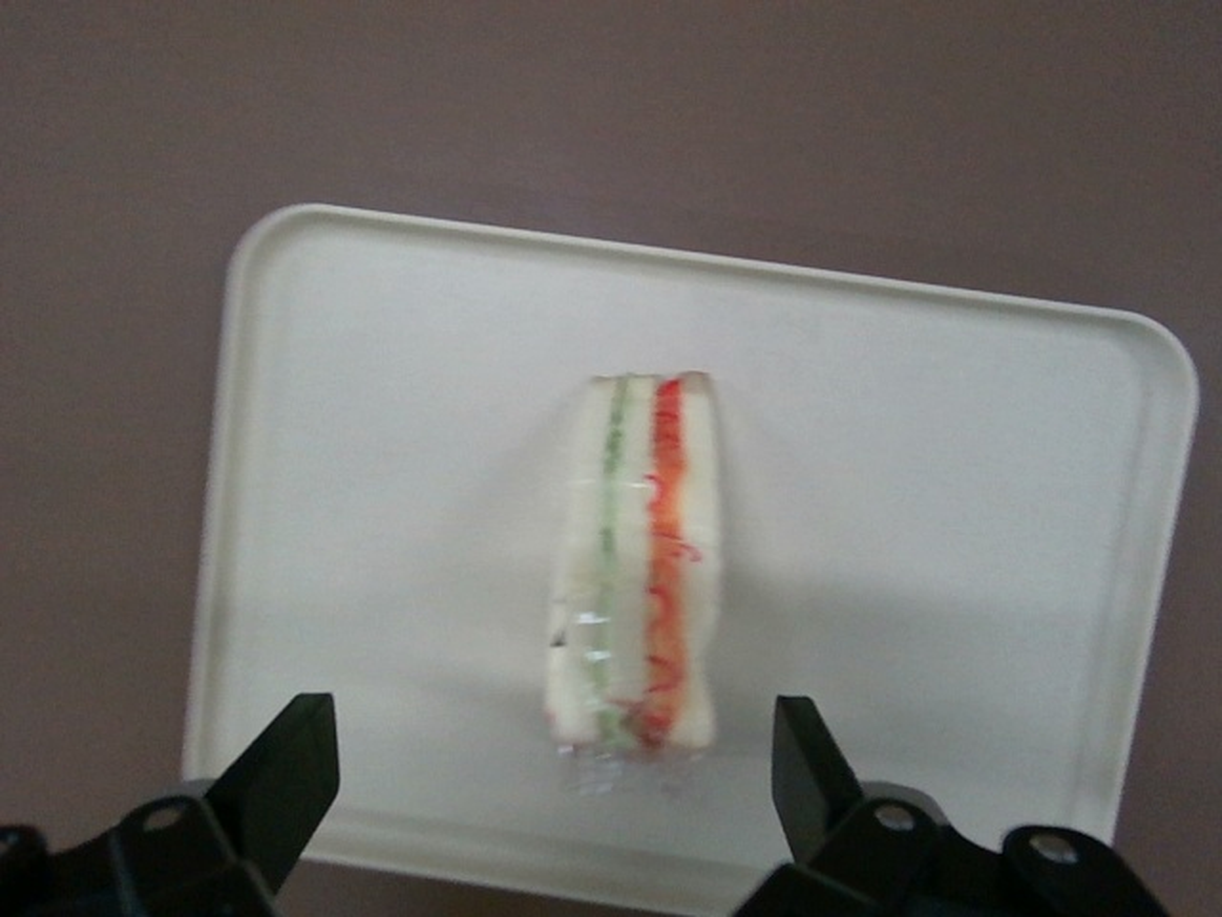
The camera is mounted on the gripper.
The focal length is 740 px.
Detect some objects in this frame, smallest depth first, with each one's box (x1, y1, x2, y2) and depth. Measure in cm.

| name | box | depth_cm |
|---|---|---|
| wrapped sandwich | [546, 373, 722, 753] | 24.3 |
| white plastic tray | [185, 206, 1197, 913] | 29.7 |

